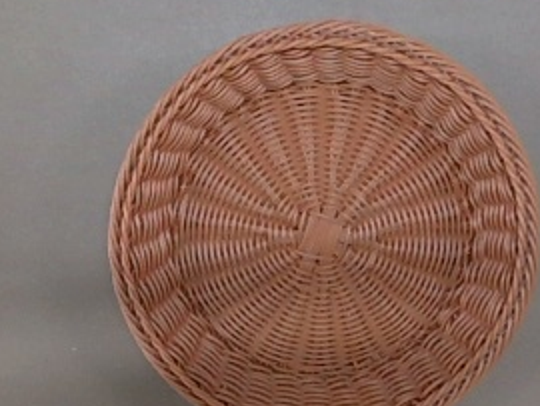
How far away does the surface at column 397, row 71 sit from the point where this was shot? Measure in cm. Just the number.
52.3
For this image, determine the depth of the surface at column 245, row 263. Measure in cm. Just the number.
57.2
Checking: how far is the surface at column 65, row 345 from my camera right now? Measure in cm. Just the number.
59.2
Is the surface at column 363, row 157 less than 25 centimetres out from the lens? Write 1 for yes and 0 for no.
0
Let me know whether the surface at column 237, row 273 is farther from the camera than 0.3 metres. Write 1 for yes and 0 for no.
1
